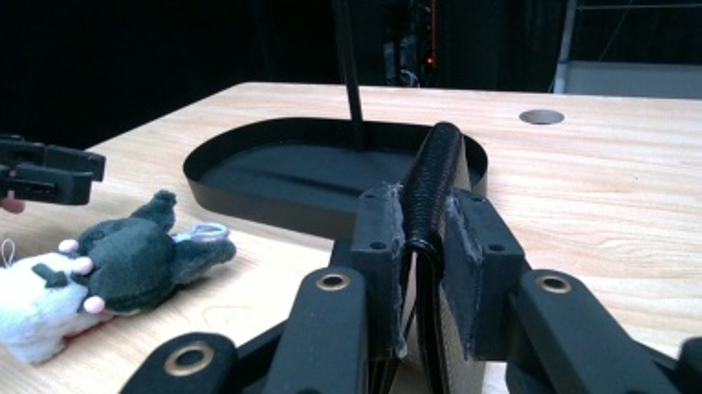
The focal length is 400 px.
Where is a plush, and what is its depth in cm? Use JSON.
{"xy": [114, 272], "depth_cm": 23.5}
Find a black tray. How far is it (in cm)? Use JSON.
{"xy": [281, 175], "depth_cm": 39.9}
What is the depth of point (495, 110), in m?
0.498
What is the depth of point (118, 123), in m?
1.103
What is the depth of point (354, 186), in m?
0.365
